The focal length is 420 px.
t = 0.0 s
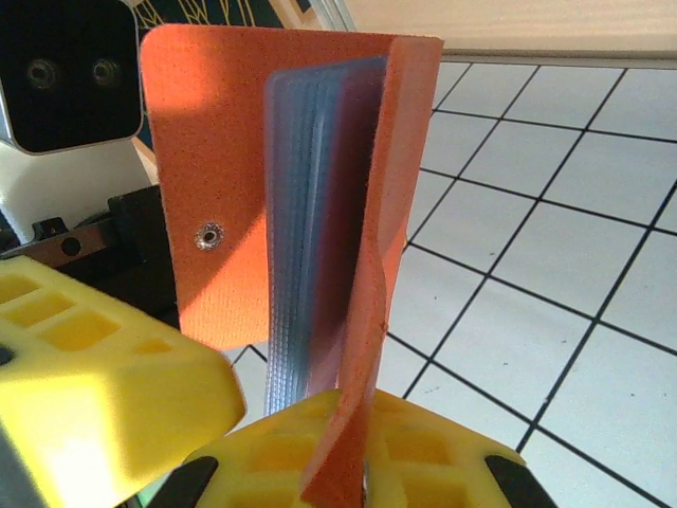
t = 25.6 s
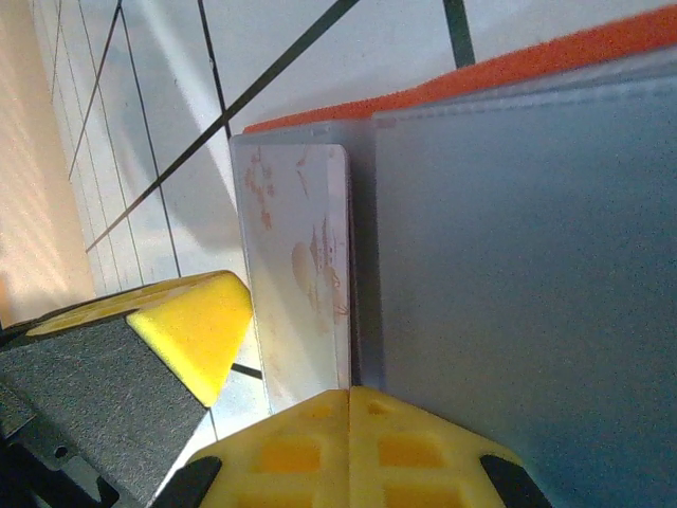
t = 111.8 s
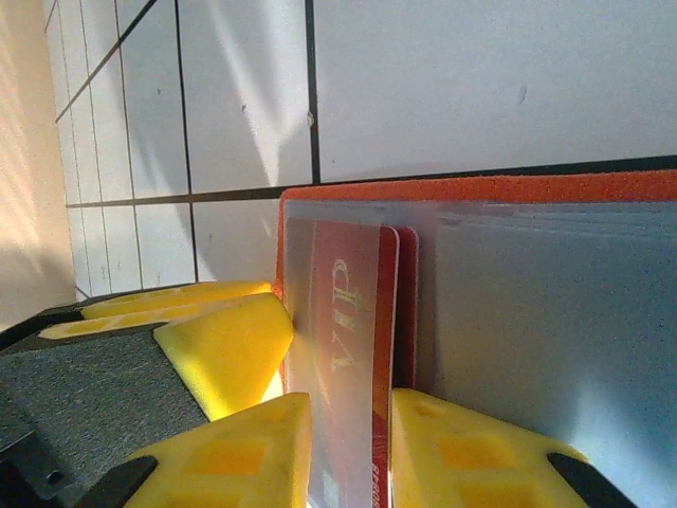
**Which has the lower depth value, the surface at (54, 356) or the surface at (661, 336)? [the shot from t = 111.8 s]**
The surface at (661, 336).

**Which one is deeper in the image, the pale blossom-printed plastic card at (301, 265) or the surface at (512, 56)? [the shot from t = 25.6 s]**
The pale blossom-printed plastic card at (301, 265).

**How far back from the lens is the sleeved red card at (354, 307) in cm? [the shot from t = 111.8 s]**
9.9cm.

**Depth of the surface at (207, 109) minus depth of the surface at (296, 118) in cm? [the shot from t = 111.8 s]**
4.7cm.

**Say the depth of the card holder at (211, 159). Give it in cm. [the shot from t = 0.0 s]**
10.4cm.

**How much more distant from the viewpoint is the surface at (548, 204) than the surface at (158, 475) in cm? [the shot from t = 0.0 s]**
34.2cm.

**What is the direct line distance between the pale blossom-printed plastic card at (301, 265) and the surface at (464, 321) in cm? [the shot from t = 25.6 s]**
4.7cm.

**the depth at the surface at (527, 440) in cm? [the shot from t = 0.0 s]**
31.5cm.

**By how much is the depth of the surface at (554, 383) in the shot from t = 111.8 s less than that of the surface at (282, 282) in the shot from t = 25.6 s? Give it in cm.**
5.3cm.

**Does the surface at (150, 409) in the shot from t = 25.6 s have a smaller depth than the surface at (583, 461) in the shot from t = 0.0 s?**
Yep.

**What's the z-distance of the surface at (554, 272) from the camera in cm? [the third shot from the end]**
37.7cm.

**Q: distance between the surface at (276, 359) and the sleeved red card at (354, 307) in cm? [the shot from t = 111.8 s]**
3.4cm.

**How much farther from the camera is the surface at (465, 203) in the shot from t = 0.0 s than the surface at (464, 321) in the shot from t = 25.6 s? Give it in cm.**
39.2cm.

